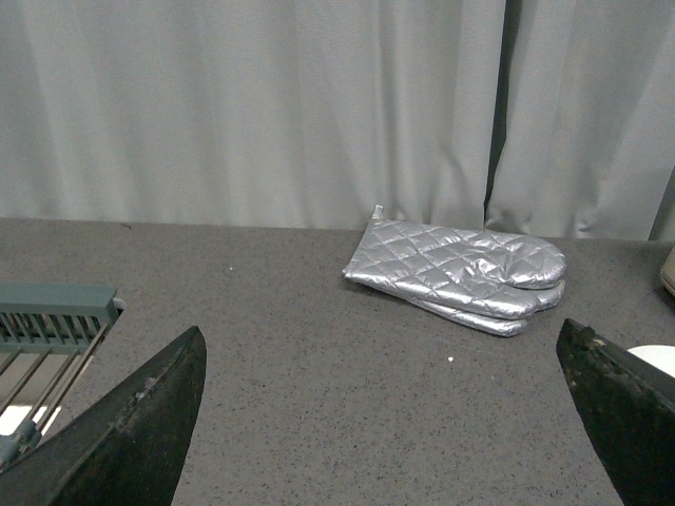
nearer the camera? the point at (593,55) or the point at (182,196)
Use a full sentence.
Of the point at (593,55) and the point at (182,196), the one in front from the camera's view is the point at (593,55).
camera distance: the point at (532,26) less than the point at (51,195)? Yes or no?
yes
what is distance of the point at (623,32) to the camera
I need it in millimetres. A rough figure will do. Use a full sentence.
Measured from the camera, the point at (623,32) is 515 millimetres away.
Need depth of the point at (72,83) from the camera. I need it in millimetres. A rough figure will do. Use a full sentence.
The camera's distance to the point at (72,83) comes out to 551 millimetres.
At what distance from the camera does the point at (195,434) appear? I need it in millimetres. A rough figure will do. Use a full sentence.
Looking through the camera, the point at (195,434) is about 362 millimetres away.
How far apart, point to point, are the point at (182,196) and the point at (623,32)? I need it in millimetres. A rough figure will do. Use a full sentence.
The distance of the point at (182,196) from the point at (623,32) is about 629 millimetres.
